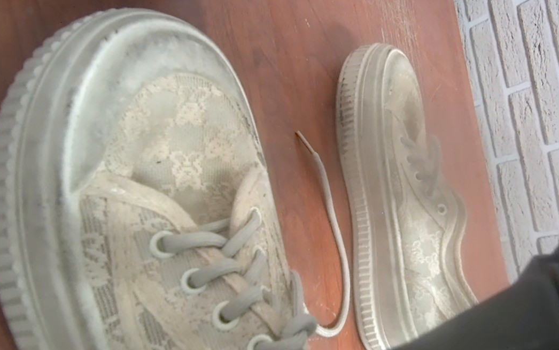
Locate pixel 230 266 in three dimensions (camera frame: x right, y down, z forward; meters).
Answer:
(-0.017, 0.032, 0.135)

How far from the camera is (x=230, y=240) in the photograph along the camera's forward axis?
143 mm

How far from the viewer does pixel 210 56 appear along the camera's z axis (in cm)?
15.9

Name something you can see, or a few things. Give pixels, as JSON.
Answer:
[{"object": "lace", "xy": [342, 259]}]

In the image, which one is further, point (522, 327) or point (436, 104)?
point (436, 104)

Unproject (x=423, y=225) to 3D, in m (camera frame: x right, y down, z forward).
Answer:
(0.106, 0.035, 0.248)

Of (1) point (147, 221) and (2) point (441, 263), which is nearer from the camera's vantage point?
(1) point (147, 221)

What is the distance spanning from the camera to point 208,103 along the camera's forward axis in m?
0.157

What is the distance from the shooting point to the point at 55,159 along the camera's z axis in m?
0.123

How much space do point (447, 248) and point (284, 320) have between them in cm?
16.6

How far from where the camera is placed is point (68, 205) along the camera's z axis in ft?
0.397

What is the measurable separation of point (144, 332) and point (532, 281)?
0.122 metres

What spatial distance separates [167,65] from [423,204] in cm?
19.2

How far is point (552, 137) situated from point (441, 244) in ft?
1.687

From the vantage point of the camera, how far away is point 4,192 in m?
0.129

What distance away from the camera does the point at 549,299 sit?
0.297 feet

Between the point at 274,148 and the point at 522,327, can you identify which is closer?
the point at 522,327

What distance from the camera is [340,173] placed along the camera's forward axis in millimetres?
286
